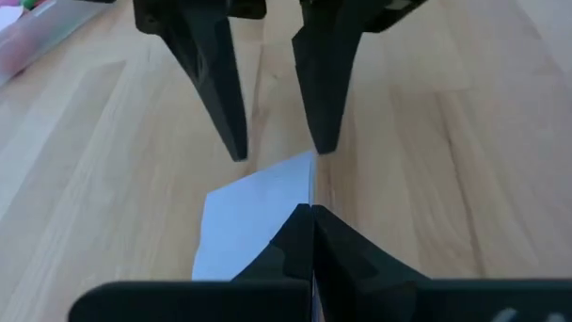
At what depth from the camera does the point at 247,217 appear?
0.147 m

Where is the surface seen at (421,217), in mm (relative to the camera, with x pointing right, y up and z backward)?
(66, -27, -148)

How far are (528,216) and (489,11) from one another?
0.155 metres

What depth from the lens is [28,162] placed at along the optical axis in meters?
0.247

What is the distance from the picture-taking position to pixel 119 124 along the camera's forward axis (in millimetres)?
246

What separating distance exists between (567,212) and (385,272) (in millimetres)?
128

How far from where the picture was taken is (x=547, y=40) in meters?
0.189

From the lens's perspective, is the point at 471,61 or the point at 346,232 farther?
the point at 471,61

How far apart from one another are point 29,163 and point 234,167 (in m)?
0.187

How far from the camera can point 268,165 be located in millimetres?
187

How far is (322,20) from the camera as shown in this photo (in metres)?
0.139

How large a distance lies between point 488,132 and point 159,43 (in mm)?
290

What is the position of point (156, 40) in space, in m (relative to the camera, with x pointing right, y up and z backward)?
(-0.129, 0.120, -0.304)

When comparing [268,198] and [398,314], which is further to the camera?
[268,198]

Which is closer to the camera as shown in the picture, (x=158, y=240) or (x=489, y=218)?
(x=489, y=218)

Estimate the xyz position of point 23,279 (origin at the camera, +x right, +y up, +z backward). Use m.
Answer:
(-0.163, -0.073, -0.185)

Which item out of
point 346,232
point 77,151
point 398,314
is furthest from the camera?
point 77,151

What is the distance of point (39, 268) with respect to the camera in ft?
0.610

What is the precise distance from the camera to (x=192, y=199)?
0.187 m

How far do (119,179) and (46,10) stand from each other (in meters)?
0.256

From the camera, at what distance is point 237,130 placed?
4.60 inches

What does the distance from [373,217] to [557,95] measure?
123 mm

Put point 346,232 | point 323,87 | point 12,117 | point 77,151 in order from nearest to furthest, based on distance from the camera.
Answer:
point 346,232
point 323,87
point 77,151
point 12,117
